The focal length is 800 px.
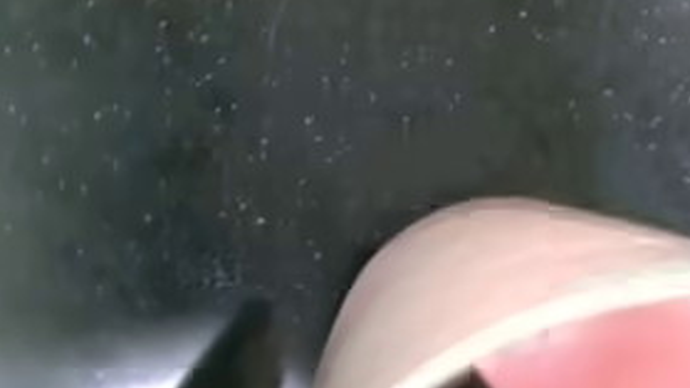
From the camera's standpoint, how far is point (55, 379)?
0.14m

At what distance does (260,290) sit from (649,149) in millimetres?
83

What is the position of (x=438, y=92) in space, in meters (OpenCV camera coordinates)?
(0.017, -0.019, 0.151)

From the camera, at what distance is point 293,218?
0.15 metres

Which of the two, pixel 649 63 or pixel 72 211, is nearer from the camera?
pixel 72 211

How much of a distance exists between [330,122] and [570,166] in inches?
1.96

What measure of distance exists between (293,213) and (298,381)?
3.0 centimetres

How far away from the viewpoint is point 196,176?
0.459 feet

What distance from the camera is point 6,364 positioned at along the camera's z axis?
0.440 ft

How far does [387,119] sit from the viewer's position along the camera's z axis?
0.15 m

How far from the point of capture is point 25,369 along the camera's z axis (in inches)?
5.31

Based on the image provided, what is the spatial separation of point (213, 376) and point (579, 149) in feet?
0.34

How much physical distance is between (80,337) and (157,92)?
0.143ft

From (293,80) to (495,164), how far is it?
0.04 m

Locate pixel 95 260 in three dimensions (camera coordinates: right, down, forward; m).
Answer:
(-0.043, 0.011, 0.136)

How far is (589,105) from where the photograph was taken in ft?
0.53

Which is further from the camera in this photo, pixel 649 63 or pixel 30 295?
pixel 649 63

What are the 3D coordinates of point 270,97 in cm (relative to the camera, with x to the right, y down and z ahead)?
(-1.3, -1.7, 14.2)

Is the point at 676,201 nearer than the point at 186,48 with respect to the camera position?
No

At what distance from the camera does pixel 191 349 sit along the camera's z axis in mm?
143

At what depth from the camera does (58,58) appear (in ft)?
0.43
